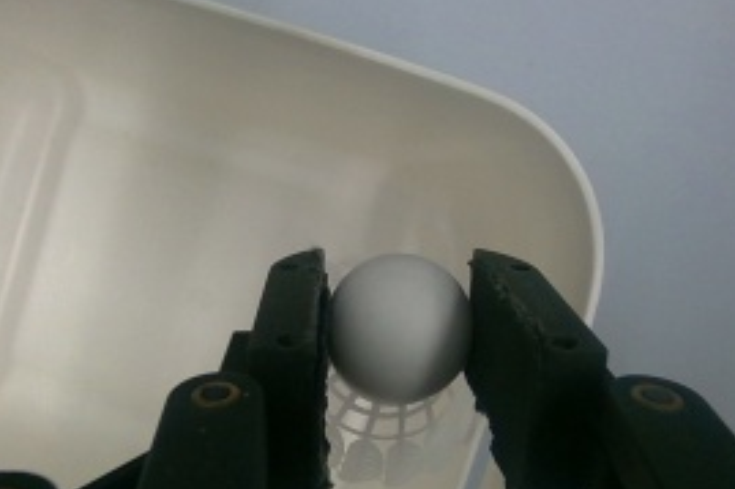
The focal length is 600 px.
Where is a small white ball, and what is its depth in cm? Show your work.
Pixel: (400, 310)
Opposite edges: (401, 255), (401, 402)
Span in the image = 402 - 255 = 147 px
True span ~ 2.6 cm
Depth = focal length * true span / span in the image = 600 * 2.6 / 147 = 10.6 cm
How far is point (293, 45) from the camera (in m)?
0.133
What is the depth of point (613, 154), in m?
0.263
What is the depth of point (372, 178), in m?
0.274
